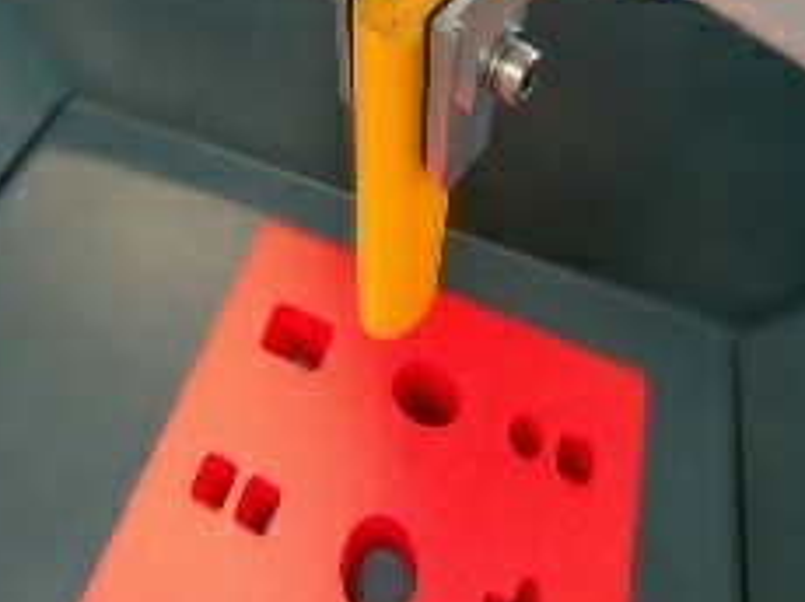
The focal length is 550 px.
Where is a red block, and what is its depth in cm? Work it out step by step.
Pixel: (495, 460)
Edges: (155, 451), (638, 451)
Size in pixels = 638 - 155 = 483 px
Physical size ≈ 24.4 cm
Distance = focal length * physical size / size in pixels = 550 * 24.4 / 483 = 27.8 cm
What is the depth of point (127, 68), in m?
0.43
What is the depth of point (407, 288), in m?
0.17
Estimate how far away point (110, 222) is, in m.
0.41
